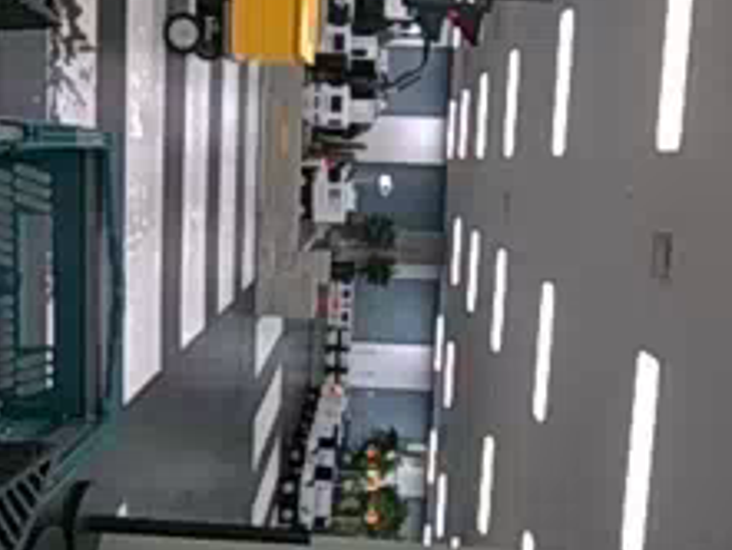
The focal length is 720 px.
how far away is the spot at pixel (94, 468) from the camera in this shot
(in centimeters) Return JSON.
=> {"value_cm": 288.6}
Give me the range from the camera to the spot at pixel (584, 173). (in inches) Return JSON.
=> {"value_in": 221.7}
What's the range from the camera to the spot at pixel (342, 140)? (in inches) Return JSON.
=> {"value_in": 404.3}
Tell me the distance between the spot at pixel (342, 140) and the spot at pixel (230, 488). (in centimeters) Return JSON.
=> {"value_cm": 573.7}
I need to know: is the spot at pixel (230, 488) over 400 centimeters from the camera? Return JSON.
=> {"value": true}
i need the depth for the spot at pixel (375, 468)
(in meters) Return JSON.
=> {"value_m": 11.081}
